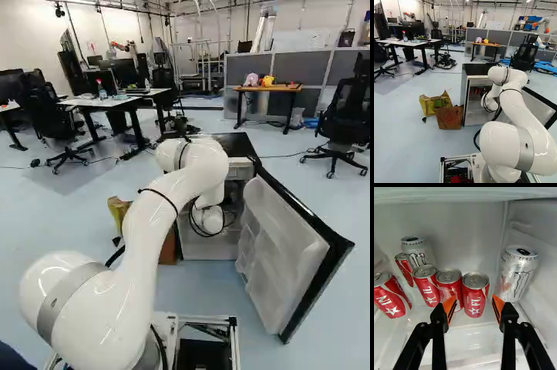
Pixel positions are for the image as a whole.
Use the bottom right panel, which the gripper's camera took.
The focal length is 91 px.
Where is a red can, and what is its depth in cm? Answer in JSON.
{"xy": [475, 293], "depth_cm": 17.0}
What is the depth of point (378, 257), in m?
0.25
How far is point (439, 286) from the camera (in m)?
0.18
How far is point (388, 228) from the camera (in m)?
0.24
